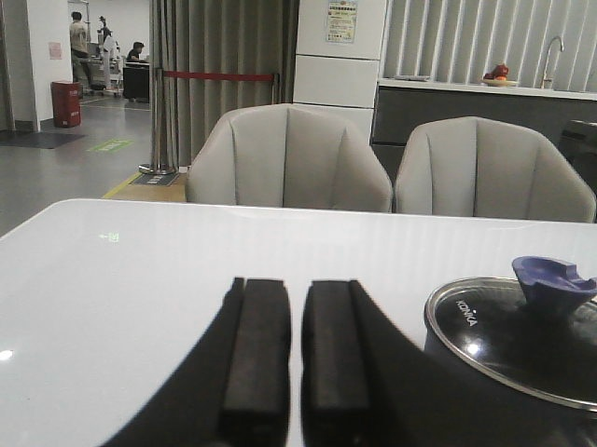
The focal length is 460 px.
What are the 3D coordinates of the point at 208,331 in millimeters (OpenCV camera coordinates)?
(-18, 26, 93)

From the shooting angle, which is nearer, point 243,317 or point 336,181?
point 243,317

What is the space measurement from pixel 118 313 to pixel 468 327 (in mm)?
356

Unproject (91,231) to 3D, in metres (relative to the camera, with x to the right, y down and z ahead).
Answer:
(-0.318, 0.044, 0.707)

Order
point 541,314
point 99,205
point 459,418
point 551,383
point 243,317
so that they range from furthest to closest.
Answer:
point 99,205, point 541,314, point 551,383, point 243,317, point 459,418

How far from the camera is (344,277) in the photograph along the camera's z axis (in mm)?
611

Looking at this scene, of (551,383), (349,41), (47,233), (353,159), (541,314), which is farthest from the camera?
(349,41)

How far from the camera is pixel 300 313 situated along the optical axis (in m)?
0.516

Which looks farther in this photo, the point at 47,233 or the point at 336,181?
the point at 336,181

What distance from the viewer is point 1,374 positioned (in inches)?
15.42

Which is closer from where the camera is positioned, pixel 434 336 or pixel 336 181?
pixel 434 336

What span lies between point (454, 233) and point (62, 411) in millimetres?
654

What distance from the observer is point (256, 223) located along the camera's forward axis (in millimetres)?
784

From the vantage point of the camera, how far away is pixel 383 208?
106.8 centimetres

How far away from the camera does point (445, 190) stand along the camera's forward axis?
1167 mm

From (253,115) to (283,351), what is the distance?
107.5cm

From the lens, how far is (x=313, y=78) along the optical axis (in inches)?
122.60

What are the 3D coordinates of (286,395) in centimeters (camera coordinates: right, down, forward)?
(-0.2, 3.4, 8.2)

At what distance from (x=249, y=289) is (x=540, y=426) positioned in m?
0.063

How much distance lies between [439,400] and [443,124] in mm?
1206

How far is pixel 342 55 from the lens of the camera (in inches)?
120.25

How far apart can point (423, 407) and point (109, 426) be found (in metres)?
0.347

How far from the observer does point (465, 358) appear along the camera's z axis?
1.011ft
